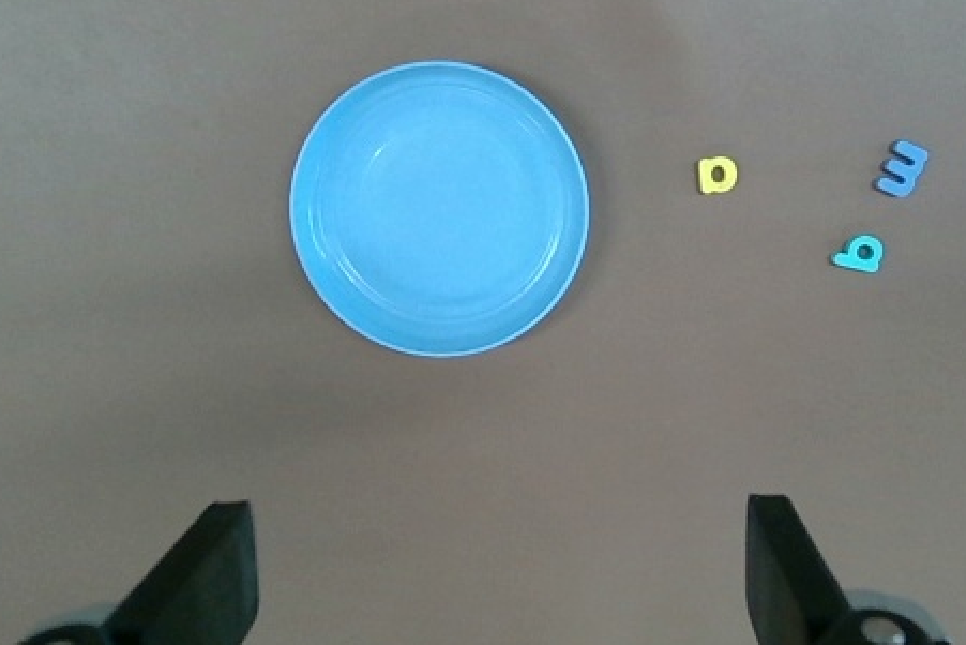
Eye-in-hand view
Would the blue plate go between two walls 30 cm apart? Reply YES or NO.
YES.
